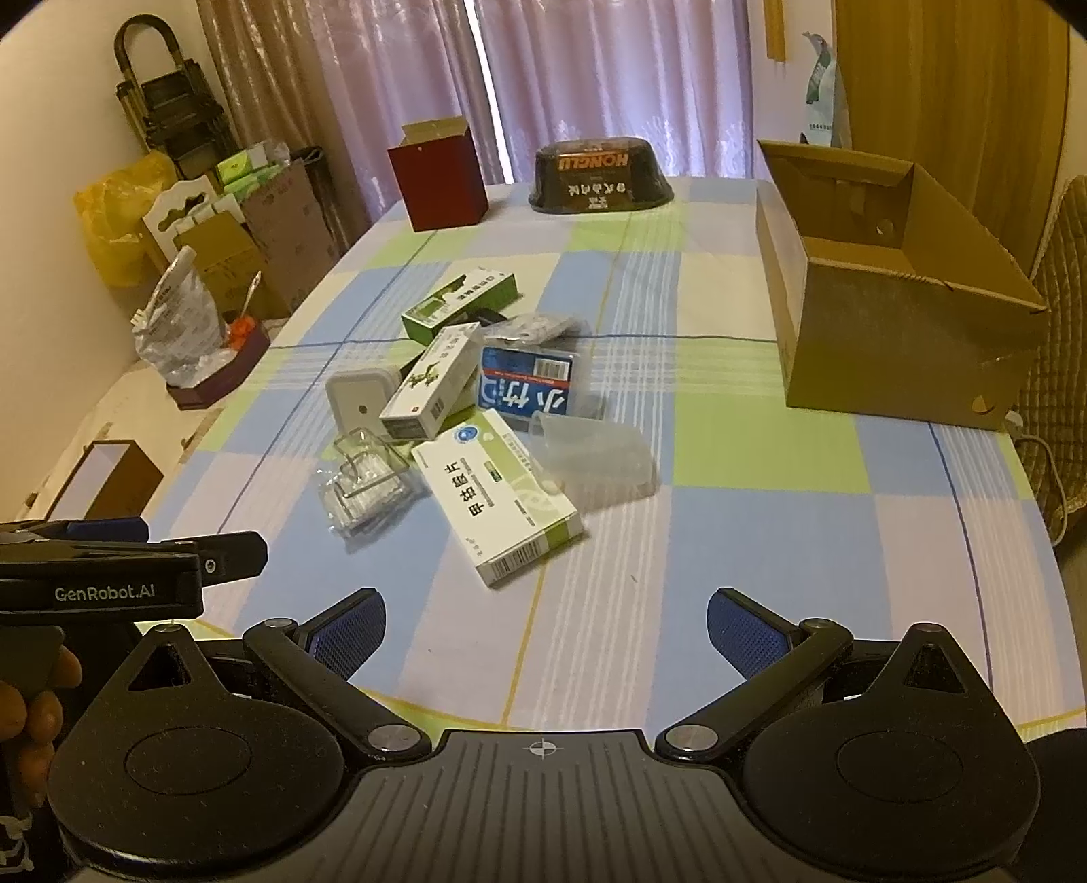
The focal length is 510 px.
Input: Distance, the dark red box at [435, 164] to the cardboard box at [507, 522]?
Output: About 55.4 centimetres
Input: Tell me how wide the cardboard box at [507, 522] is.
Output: About 6.2 centimetres
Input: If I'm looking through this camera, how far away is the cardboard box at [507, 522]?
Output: About 30.5 centimetres
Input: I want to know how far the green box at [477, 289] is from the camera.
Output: About 49.0 centimetres
